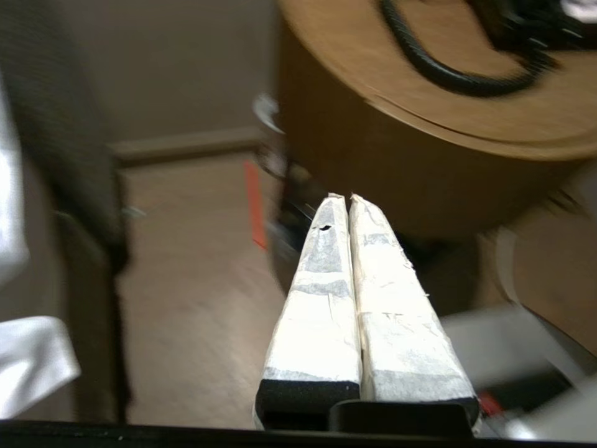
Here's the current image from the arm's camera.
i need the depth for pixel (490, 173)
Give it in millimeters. Approximately 363 mm.
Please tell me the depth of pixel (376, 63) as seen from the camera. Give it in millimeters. Approximately 366 mm.
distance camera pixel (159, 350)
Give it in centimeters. Approximately 84 cm.
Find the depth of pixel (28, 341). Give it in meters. Approximately 0.29 m.
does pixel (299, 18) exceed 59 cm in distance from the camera No.
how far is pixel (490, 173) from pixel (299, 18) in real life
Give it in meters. Approximately 0.23 m.
